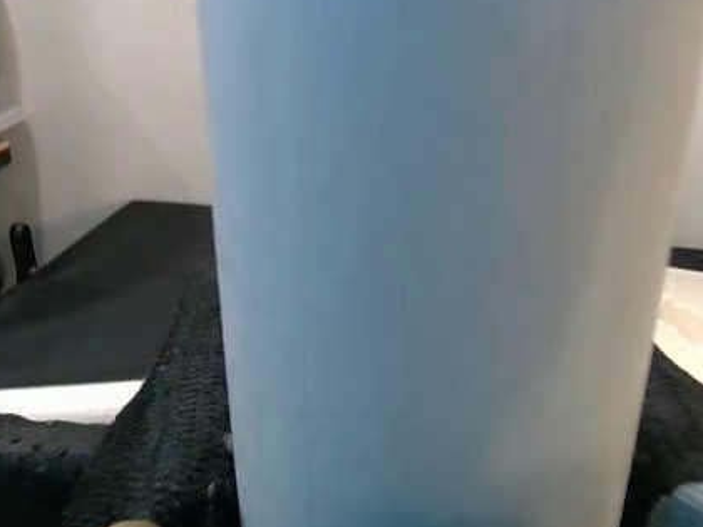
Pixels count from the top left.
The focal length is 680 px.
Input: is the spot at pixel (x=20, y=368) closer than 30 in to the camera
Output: Yes.
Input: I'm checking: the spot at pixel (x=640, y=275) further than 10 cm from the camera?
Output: No.
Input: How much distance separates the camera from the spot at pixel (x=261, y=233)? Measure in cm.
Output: ~5.6 cm.
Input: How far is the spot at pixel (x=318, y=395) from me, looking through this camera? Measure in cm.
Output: ~5.8 cm.
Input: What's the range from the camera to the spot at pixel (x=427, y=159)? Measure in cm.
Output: ~4.9 cm.
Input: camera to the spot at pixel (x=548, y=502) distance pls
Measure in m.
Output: ~0.062 m.
